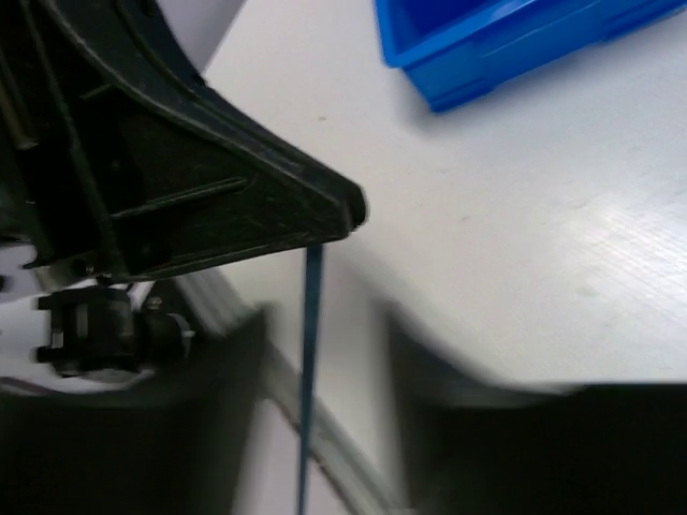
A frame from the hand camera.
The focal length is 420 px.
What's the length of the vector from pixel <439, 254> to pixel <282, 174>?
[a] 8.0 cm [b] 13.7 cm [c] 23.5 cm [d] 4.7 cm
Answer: c
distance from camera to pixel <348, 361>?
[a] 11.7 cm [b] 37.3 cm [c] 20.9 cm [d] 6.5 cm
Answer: b
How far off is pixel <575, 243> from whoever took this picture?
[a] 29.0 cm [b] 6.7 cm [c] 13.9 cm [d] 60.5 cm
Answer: a
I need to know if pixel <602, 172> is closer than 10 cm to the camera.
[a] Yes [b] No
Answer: b
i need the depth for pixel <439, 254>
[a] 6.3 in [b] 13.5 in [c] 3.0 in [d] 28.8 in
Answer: b
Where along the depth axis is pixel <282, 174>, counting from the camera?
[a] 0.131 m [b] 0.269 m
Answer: a
